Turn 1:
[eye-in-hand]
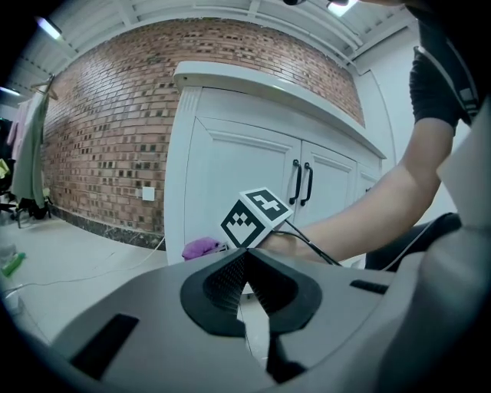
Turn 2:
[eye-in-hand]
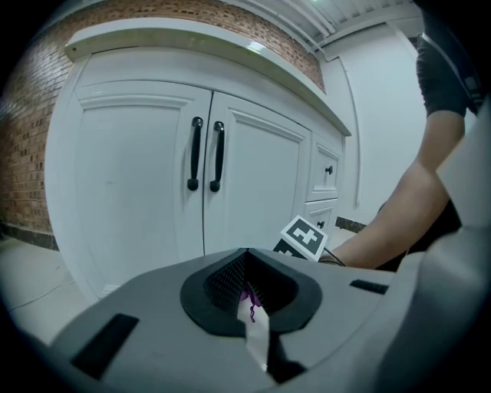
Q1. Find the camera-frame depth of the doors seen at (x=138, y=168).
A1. 14 centimeters

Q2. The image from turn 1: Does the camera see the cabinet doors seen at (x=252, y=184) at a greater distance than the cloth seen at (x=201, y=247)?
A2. Yep

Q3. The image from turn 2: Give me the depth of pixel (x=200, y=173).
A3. 18 centimeters

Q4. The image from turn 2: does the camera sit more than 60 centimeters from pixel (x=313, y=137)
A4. Nope

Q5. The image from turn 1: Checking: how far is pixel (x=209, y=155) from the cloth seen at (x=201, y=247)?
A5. 21 centimeters

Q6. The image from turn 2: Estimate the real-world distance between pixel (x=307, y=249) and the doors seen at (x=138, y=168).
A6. 27 centimeters

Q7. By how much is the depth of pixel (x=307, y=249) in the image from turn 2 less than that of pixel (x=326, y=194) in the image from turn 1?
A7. 20 centimeters

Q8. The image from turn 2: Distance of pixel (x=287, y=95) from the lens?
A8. 24 centimeters

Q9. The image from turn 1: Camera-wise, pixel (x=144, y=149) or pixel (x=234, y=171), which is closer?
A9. Pixel (x=234, y=171)

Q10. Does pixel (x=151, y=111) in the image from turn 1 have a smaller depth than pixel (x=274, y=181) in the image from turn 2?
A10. Nope

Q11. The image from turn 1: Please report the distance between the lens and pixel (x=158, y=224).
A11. 64 centimeters

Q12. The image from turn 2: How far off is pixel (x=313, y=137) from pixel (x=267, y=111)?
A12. 18 centimeters

